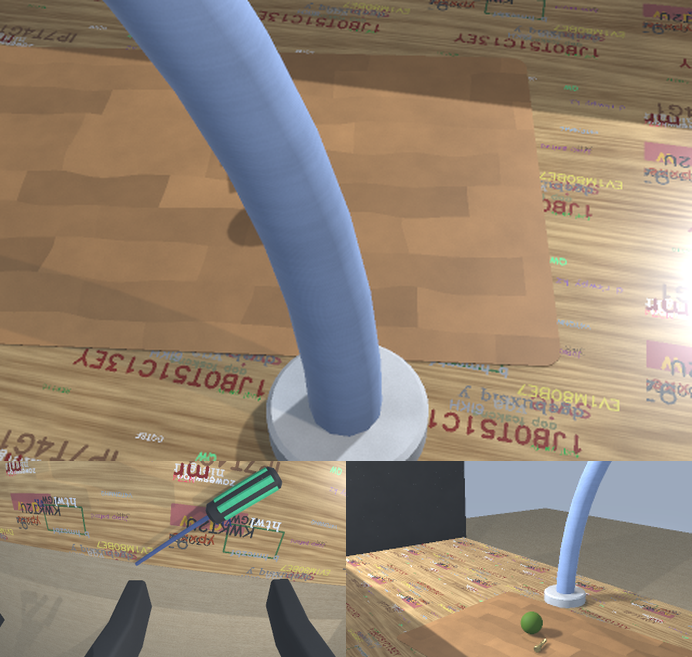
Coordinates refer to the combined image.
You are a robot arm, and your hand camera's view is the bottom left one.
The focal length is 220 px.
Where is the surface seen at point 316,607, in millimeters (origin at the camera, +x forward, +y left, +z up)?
(1206, -929, -334)

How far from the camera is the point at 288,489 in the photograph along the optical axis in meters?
0.15

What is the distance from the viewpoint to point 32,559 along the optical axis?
4.348ft

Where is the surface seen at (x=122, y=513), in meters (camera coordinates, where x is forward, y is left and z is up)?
(0.187, 0.044, 0.039)

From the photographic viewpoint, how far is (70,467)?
0.17m

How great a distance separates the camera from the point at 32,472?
0.571ft

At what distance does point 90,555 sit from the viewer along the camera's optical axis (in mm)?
222

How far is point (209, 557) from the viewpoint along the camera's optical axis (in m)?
0.20

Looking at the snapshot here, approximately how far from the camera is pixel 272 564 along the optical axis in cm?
19.4

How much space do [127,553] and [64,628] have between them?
1.97m

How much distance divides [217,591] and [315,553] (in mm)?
1069

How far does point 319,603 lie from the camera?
1.18 meters

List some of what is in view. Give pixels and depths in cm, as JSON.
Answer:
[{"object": "screwdriver", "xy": [232, 502], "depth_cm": 14.5}]
